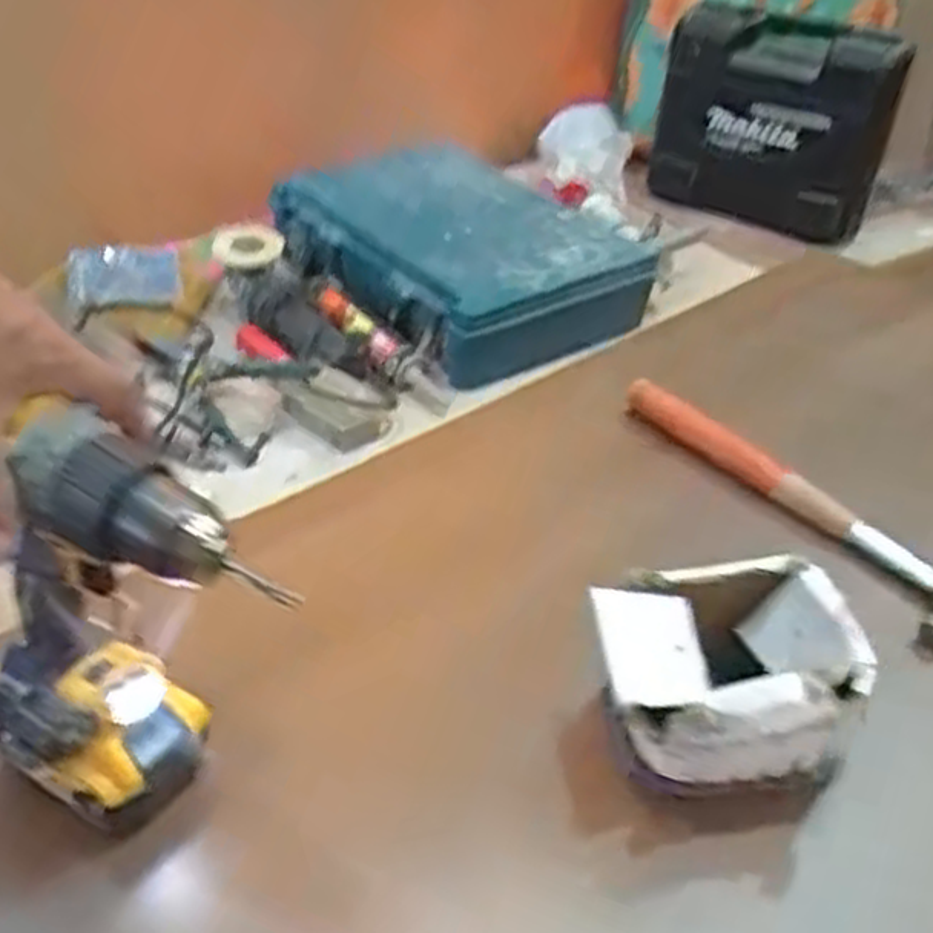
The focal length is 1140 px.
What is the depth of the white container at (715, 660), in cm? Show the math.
Endpoints: (602, 671), (877, 671)
Real size ≈ 16.2 cm
Apparent size = 877 - 602 = 275 px
Depth = focal length · real size / apparent size = 1140 · 16.2 / 275 = 67.2 cm
